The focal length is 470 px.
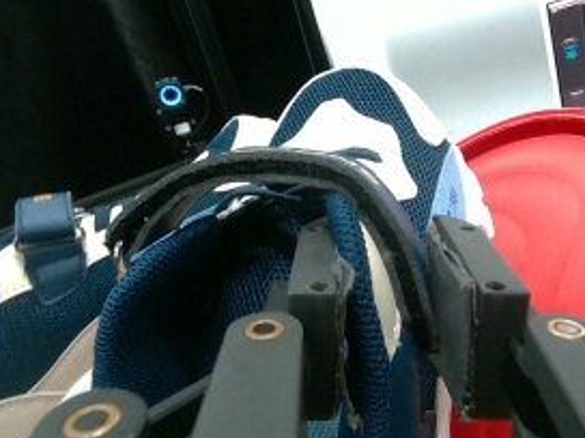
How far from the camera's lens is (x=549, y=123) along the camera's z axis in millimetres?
235

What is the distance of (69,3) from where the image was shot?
121.0 centimetres

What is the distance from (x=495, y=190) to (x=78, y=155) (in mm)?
1157

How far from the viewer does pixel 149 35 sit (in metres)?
1.343

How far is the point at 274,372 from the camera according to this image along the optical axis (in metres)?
0.062

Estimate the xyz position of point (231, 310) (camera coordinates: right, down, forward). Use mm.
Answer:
(-16, 24, 125)

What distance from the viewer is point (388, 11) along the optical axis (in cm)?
152.9

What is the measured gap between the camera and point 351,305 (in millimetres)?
86

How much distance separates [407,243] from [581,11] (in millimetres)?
1489

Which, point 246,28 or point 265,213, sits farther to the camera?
point 246,28

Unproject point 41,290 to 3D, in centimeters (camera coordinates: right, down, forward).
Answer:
(-9.5, 2.8, 18.9)

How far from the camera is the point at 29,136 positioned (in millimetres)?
1136

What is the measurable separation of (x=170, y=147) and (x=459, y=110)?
935 mm

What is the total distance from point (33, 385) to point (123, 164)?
1.153 m

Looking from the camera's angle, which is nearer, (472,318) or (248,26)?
(472,318)

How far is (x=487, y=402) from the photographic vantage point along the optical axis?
7.5 centimetres

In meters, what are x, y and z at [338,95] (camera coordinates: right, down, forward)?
(0.018, -0.046, 0.175)

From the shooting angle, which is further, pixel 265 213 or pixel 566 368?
pixel 265 213

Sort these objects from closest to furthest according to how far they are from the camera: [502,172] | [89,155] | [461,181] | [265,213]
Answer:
[265,213]
[461,181]
[502,172]
[89,155]

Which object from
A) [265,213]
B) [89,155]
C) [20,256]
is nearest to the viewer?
[265,213]

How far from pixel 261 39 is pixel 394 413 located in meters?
1.483

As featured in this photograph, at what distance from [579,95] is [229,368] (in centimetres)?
155.1

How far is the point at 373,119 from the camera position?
0.165 m
